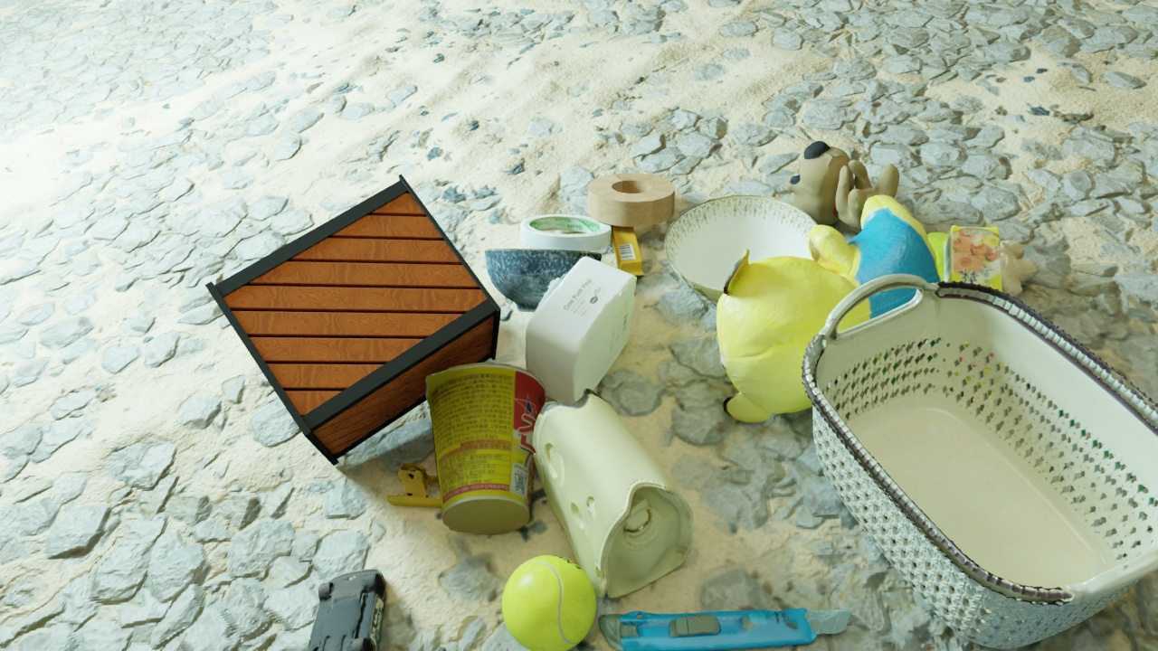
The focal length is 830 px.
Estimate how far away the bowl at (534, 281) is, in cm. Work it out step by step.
Edge pixels: (485, 258), (601, 258)
Actual span: about 11.3 cm
Apparent span = 601 - 485 = 116 px
Distance = focal length * actual span / apparent span = 830 * 11.3 / 116 = 80.9 cm
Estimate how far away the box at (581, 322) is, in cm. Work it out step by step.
Edge pixels: (628, 273), (548, 397)
Actual span: about 13.2 cm
Apparent span = sqrt((628 - 548)^2 + (397 - 273)^2) = 148 px
Distance = focal length * actual span / apparent span = 830 * 13.2 / 148 = 74.0 cm
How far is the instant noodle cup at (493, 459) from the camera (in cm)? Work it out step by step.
Edge pixels: (485, 362), (485, 534)
Actual span: about 13.7 cm
Apparent span = 534 - 362 = 172 px
Distance = focal length * actual span / apparent span = 830 * 13.7 / 172 = 66.1 cm
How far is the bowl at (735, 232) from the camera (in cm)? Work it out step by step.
Edge pixels: (675, 274), (805, 212)
Actual span: about 13.7 cm
Apparent span = sqrt((805 - 675)^2 + (274 - 212)^2) = 144 px
Distance = focal length * actual span / apparent span = 830 * 13.7 / 144 = 79.0 cm
